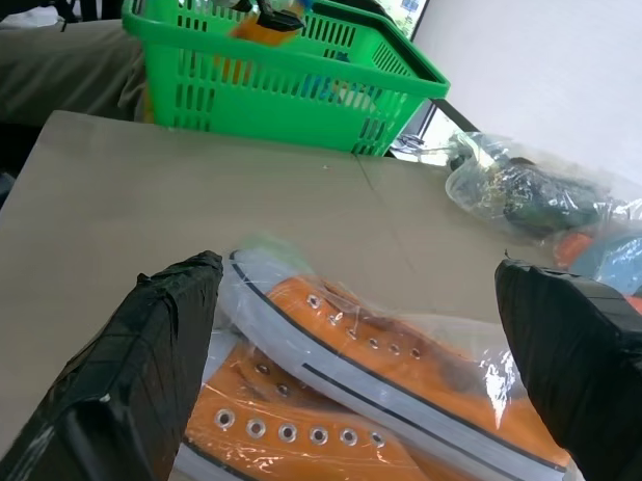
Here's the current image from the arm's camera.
Operator: Point [536, 326] and point [148, 382]: which of them is farther from the lens?
Robot: point [536, 326]
Operator: Point [537, 392] and point [559, 213]: which of them is farther from the lens?
Robot: point [559, 213]
Operator: Point [286, 429] and point [42, 153]: which of them is farther from the lens?
Robot: point [42, 153]
Operator: Estimate how far point [540, 175] lies from point [148, 382] in the physical scene.
Robot: 558 mm
Operator: Point [536, 326] from point [559, 213], distance?
Robot: 492 mm
